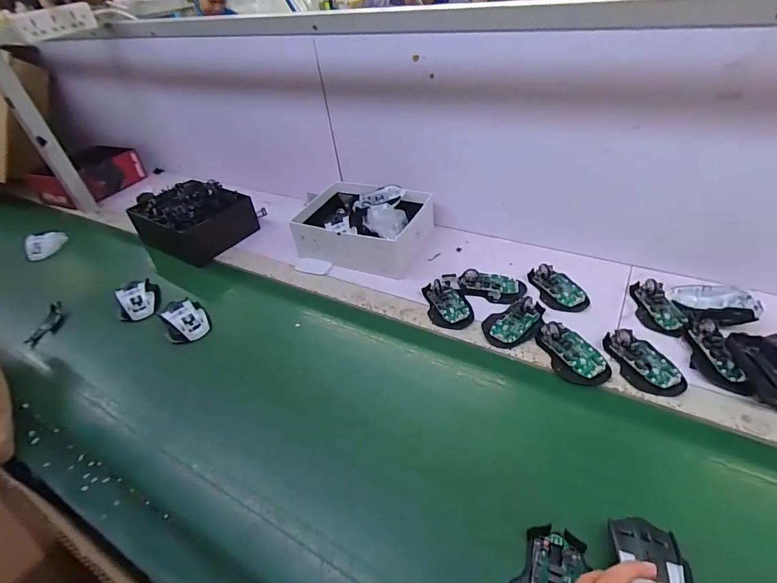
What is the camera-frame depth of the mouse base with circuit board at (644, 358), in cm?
57.5
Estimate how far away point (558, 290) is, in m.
0.70
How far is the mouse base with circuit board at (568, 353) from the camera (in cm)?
60.1
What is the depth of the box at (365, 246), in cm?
86.8
